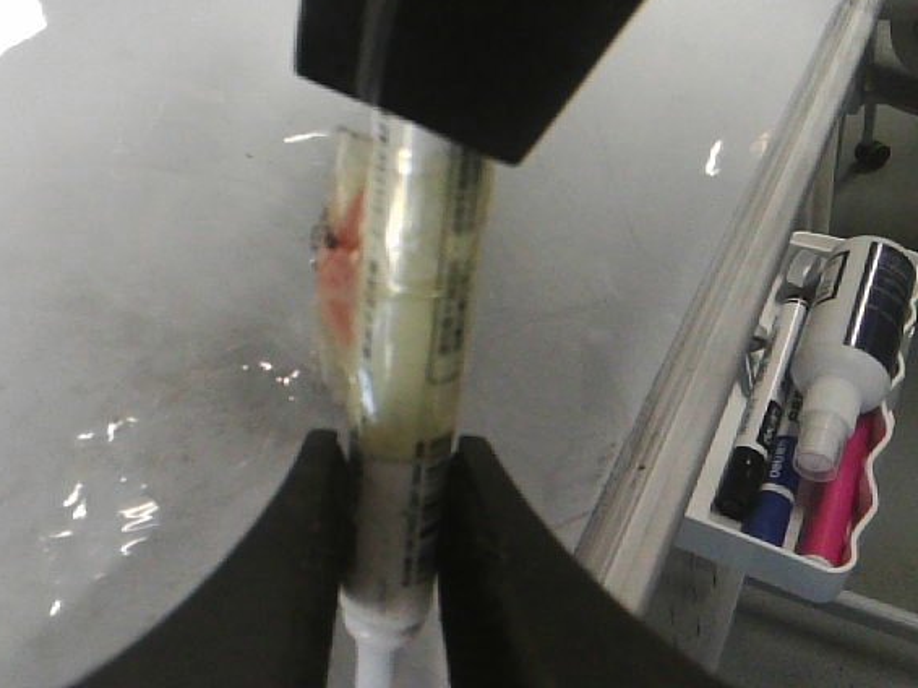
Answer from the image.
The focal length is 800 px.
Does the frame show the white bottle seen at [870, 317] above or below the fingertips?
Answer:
above
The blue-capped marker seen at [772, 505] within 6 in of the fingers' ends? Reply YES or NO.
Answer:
NO
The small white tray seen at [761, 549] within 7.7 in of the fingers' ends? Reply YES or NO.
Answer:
NO
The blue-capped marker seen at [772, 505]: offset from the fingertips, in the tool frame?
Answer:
6.7 in to the right; 6.1 in down; 8.0 in forward
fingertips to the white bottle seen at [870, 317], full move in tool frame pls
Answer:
9.1 in to the right; 3.5 in down; 10.1 in forward
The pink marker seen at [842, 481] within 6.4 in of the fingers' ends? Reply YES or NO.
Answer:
NO
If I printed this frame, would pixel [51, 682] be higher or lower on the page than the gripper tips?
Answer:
lower
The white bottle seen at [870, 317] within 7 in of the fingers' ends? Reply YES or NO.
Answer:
NO
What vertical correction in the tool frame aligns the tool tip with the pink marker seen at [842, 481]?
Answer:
5.7 in down
